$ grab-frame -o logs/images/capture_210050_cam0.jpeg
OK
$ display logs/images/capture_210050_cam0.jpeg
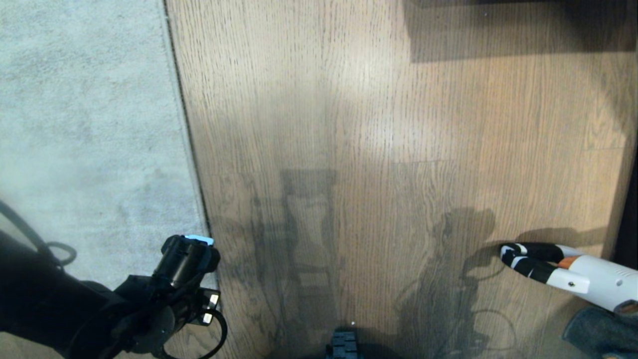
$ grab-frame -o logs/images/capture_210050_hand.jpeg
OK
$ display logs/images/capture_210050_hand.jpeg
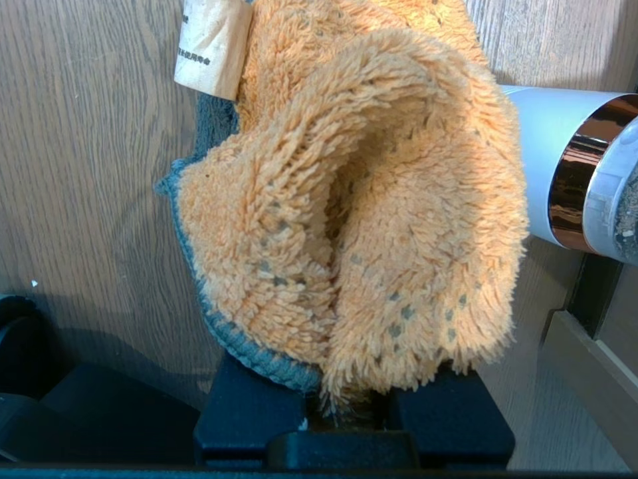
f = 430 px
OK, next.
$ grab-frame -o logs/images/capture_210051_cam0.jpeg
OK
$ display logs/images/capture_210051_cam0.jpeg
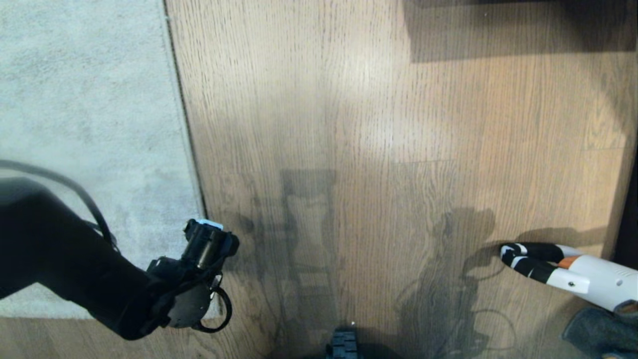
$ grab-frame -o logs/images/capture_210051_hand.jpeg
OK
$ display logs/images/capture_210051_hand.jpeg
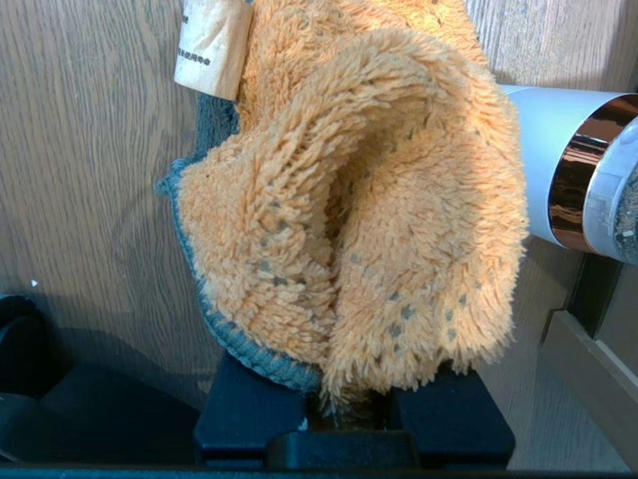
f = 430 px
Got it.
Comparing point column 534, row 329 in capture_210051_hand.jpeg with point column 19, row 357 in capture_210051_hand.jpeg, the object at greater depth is point column 534, row 329 in capture_210051_hand.jpeg.
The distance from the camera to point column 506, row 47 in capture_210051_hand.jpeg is 358 millimetres.
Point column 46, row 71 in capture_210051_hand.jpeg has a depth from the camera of 361 millimetres.
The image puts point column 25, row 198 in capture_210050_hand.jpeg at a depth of 411 millimetres.
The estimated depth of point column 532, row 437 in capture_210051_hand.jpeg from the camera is 558 millimetres.
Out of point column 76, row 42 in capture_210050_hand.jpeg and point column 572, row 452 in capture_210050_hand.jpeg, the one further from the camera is point column 572, row 452 in capture_210050_hand.jpeg.
